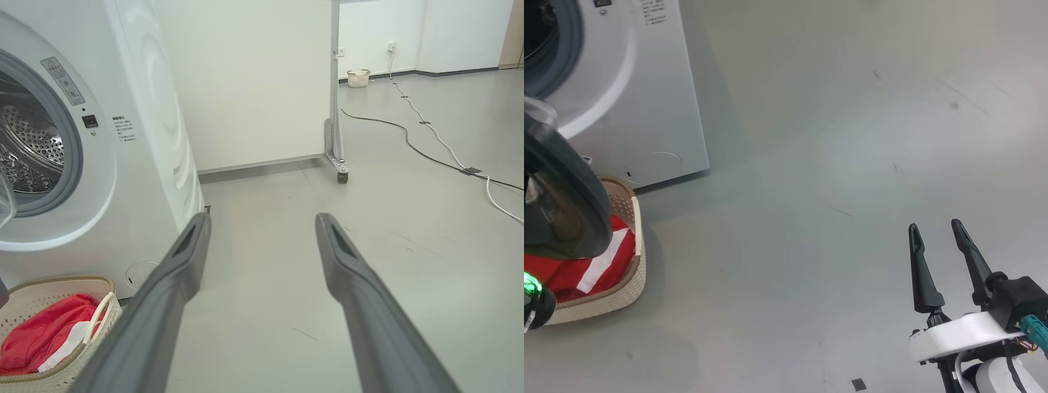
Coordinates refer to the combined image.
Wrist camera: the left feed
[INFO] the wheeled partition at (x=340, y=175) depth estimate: 119.1 centimeters.
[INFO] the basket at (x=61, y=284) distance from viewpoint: 60.8 centimeters.
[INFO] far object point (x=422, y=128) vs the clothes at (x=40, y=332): Point (x=422, y=128).
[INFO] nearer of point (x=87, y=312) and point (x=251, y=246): Point (x=87, y=312).
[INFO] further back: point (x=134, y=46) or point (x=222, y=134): Point (x=222, y=134).
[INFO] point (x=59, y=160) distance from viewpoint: 54.3 centimeters.
